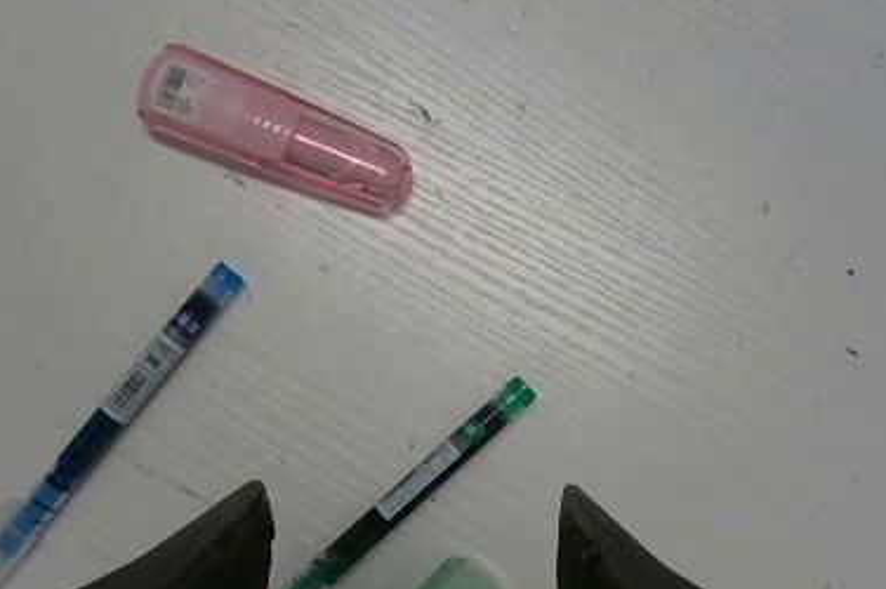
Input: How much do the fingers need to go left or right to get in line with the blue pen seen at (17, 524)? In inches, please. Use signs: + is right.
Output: -5.0
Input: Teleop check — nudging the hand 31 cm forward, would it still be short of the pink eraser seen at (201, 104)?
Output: No.
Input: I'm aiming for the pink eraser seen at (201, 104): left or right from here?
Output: left
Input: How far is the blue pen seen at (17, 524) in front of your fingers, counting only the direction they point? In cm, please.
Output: 6.6
